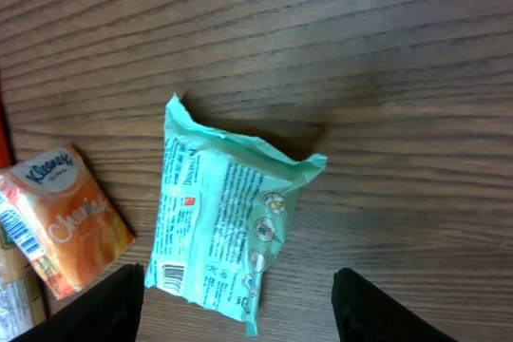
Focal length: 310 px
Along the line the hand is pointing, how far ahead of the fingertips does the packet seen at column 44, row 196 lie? about 2.6 inches
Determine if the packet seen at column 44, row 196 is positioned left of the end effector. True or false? true
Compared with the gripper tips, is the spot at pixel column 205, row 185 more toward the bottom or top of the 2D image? top
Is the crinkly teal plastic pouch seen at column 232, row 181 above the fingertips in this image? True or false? true
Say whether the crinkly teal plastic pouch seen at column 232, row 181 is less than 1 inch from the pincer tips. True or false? false
